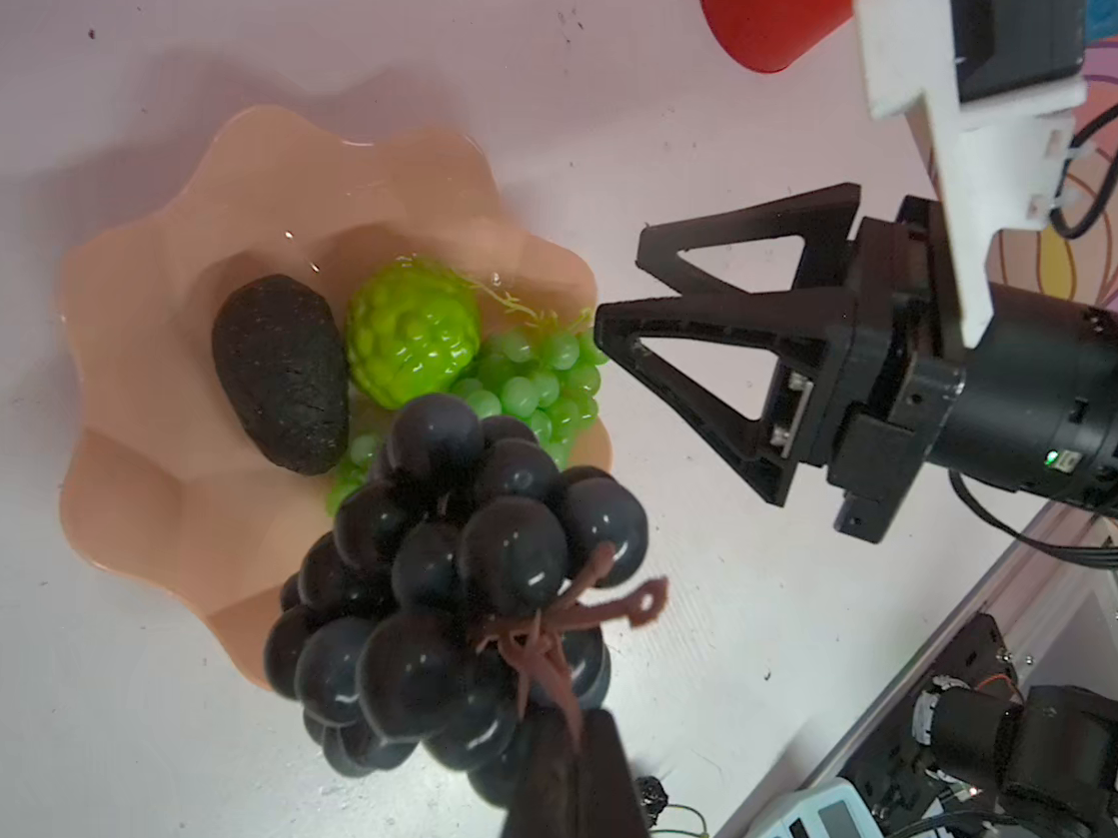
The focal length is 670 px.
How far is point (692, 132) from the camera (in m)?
0.500
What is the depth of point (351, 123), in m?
0.387
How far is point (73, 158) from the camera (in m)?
0.324
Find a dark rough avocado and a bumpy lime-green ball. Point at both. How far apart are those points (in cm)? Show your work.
Dark rough avocado: at (274, 338), depth ≈ 29.5 cm
Bumpy lime-green ball: at (414, 338), depth ≈ 31.0 cm
Offset in the image plane ≈ 5.8 cm
Depth offset = 31.0 - 29.5 = 1.5 cm
Total distance = √(offset in the image plane² + depth offset²) = √(5.8² + 1.5²) = 6.0 cm
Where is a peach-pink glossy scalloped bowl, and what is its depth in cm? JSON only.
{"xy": [180, 512], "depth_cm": 29.4}
